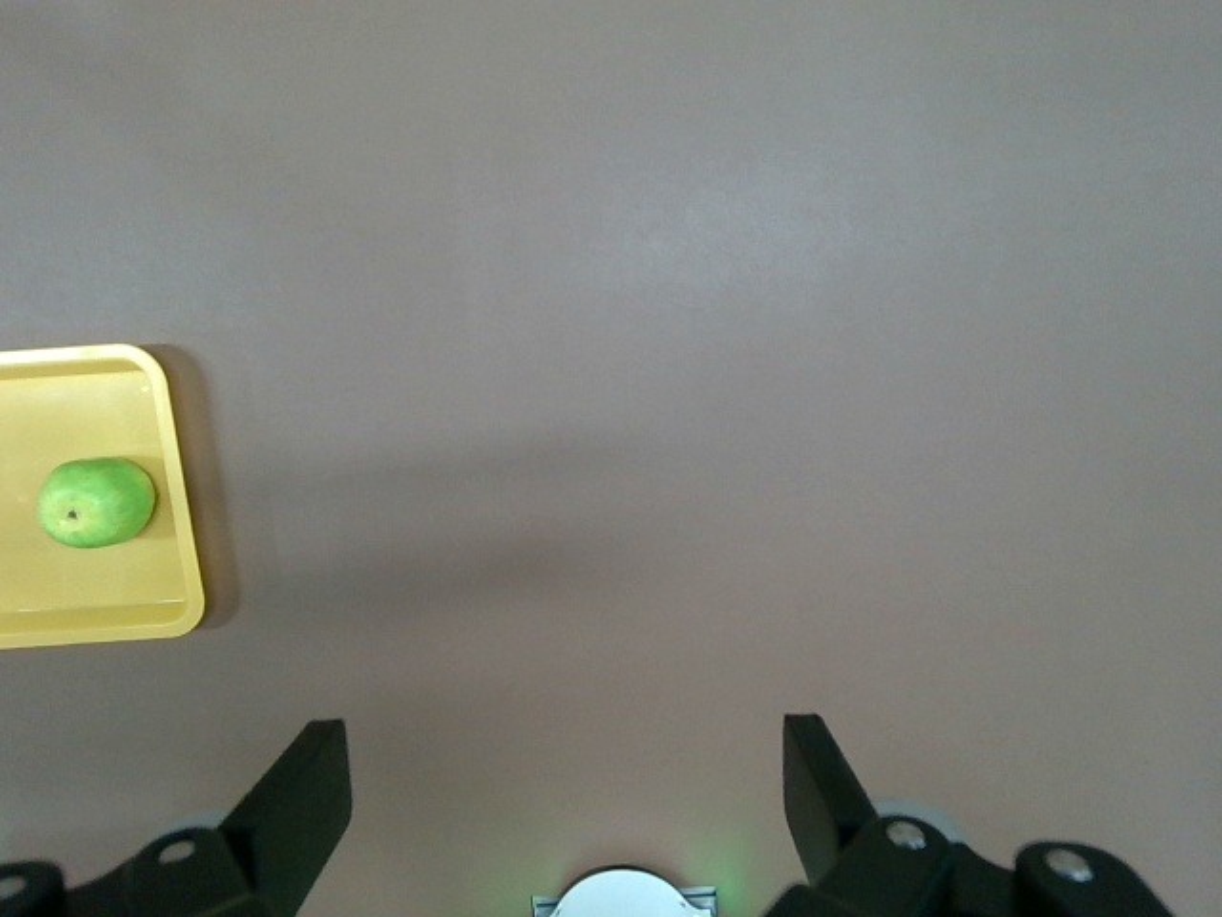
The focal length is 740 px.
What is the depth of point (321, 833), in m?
0.14
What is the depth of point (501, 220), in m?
0.63
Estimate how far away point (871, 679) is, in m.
0.70
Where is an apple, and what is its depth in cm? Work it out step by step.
Location: (96, 501)
Opposite edges: (96, 459), (96, 547)
Size in the image = 547 - 459 = 88 px
Real size ≈ 7.4 cm
Depth = focal length × real size / size in the image = 740 × 7.4 / 88 = 62.2 cm
